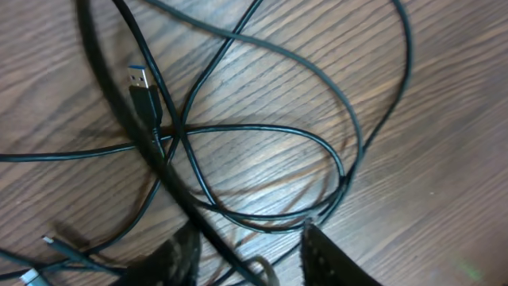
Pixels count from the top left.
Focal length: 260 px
To bring the black USB plug @ (143, 83) over to the slim connector @ (48, 240), does the robot need to move it down or up in the image? down
To reach the slim connector @ (48, 240), which way would the black USB plug @ (143, 83) need to slide across the image, right or left? left
